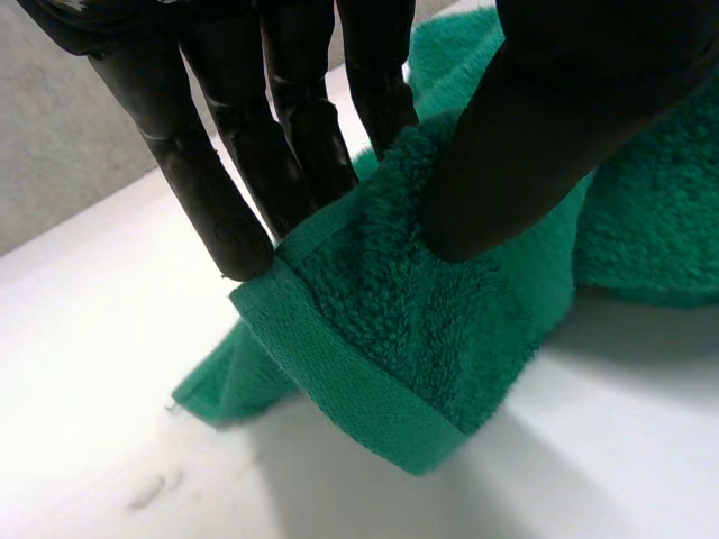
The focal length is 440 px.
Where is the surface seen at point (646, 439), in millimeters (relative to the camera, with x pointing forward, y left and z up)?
(142, -93, -54)

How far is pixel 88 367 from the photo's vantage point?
11.63 inches

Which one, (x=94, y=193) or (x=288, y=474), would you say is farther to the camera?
(x=94, y=193)

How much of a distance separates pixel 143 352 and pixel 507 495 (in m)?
0.237

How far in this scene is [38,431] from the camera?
26.1cm

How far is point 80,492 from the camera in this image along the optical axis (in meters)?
0.209

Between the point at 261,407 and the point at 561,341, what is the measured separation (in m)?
0.135

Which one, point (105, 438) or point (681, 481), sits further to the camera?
point (105, 438)

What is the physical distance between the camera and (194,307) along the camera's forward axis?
304mm

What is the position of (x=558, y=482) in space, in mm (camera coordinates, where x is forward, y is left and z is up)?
(141, -64, -67)

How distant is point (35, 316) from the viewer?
402mm

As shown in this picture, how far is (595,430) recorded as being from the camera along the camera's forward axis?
149mm

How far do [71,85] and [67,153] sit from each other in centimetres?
8.9

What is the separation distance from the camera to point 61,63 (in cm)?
56.5

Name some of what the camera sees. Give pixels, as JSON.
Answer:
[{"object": "flatter woven hem", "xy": [338, 376]}]

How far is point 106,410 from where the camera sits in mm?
251

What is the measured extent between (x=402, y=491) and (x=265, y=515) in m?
0.053
